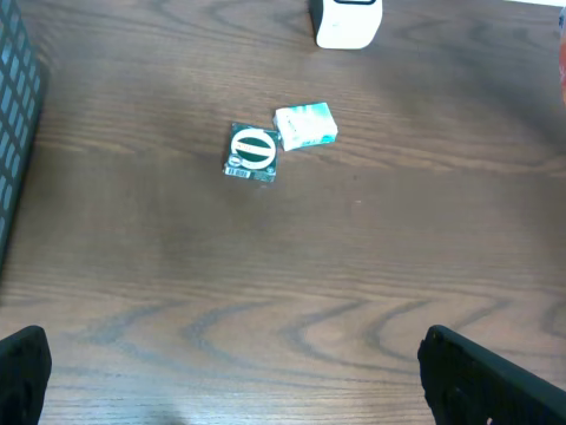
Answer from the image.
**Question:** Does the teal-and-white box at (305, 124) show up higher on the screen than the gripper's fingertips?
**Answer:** yes

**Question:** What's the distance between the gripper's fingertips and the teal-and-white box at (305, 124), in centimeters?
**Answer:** 43.5

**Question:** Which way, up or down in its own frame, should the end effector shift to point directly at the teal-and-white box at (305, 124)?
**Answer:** down

